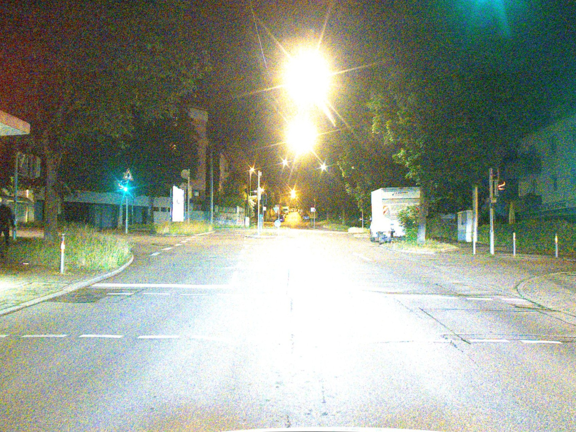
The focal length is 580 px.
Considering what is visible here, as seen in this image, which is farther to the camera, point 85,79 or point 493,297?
point 85,79

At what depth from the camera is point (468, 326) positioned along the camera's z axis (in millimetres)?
8201

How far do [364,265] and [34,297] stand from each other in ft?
35.2

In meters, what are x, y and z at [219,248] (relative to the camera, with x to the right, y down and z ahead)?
(-2.97, 1.37, 25.46)

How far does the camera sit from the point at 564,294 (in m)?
11.5

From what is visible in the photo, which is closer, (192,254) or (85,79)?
(85,79)

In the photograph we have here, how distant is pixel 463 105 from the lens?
26.4 m

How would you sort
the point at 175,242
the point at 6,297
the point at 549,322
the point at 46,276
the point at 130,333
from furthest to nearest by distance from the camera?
the point at 175,242
the point at 46,276
the point at 6,297
the point at 549,322
the point at 130,333

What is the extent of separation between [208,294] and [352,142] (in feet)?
118

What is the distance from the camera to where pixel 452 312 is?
946 centimetres

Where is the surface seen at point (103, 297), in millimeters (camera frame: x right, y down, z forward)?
(-3409, 1443, 10868)

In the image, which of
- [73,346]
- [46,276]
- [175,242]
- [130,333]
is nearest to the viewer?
[73,346]

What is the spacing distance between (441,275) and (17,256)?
39.3 ft

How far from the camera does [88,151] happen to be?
43122mm

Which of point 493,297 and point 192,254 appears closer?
point 493,297

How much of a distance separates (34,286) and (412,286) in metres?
8.03

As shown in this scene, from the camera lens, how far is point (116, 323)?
8.26 m

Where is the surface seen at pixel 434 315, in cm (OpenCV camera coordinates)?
(233, 151, 918)

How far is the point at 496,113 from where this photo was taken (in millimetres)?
24967

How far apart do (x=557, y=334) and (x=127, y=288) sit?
8.33 metres

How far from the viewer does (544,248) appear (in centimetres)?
2688

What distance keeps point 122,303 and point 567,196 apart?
36.6m

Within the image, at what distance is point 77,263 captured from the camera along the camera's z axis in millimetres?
15137
